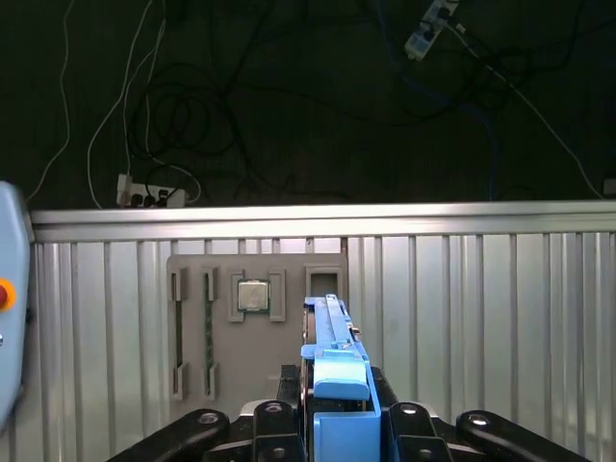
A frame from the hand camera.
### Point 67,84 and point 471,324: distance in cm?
146 centimeters

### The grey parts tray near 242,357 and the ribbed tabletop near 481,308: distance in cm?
29 centimeters

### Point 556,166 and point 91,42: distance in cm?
165 centimeters

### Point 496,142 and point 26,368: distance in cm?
138 centimeters

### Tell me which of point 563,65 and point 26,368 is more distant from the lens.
point 563,65

